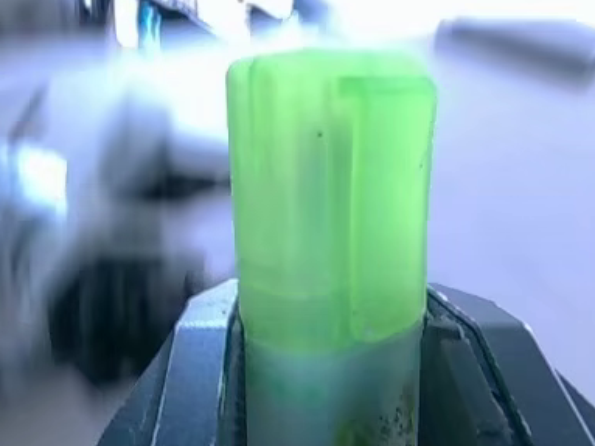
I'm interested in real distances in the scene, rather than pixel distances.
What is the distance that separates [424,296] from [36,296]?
21.6 cm

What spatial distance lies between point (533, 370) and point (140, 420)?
4.4cm

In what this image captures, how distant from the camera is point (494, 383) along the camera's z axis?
0.225ft

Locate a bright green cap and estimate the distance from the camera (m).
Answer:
(333, 191), 0.070 m

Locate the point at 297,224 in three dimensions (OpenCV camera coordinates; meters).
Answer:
(0.000, 0.000, 0.072)

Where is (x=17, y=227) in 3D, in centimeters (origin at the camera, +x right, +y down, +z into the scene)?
(-12.2, 0.2, 26.0)

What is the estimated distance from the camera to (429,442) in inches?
3.07

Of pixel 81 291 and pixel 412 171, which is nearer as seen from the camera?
pixel 412 171

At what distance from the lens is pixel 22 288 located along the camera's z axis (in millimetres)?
258

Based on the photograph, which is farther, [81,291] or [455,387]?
[81,291]

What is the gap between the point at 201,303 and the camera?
8.9 centimetres

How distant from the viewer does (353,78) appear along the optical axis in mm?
69

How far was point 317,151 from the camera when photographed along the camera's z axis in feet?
0.23

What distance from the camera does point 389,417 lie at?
7.9cm

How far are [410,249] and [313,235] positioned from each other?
0.043 ft

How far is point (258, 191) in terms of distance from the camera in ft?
0.24

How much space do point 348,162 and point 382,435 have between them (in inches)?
1.44
